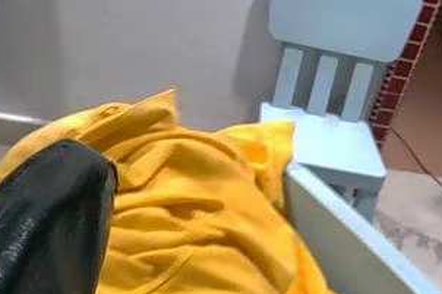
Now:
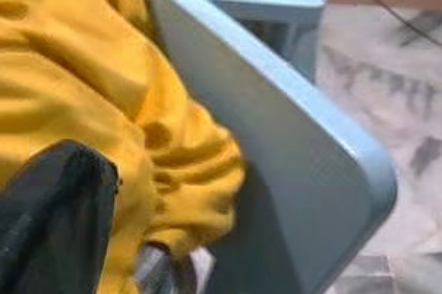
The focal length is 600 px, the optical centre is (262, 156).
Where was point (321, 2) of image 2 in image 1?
[384, 172]
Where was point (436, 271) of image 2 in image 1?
out of view
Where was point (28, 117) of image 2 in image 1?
out of view
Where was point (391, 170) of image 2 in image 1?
out of view
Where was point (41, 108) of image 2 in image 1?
out of view
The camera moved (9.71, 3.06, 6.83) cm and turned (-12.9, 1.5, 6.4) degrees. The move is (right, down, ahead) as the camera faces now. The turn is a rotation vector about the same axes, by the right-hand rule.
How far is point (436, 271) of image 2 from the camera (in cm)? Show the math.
Match in image 1: out of view, so can't triangulate
Depth: about 112.9 cm
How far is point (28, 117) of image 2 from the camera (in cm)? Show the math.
Match in image 1: out of view, so can't triangulate
Depth: about 30.4 cm
